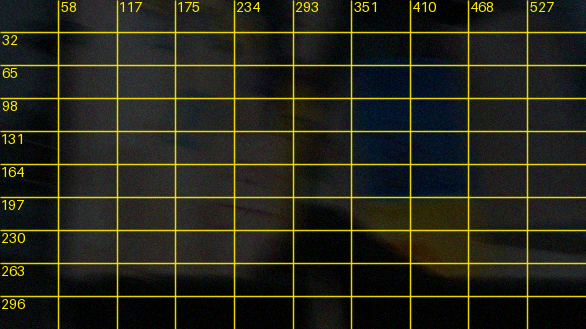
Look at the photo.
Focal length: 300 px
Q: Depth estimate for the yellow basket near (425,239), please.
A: About 351 millimeters
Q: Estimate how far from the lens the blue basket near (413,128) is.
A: About 375 millimeters
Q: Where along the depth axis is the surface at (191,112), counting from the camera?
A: About 363 millimeters
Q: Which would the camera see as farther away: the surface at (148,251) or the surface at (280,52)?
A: The surface at (148,251)
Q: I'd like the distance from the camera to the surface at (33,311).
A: About 318 millimeters
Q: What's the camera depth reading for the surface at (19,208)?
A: About 332 millimeters
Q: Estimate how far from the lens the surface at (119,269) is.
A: About 330 millimeters
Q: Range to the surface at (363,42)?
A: About 390 millimeters
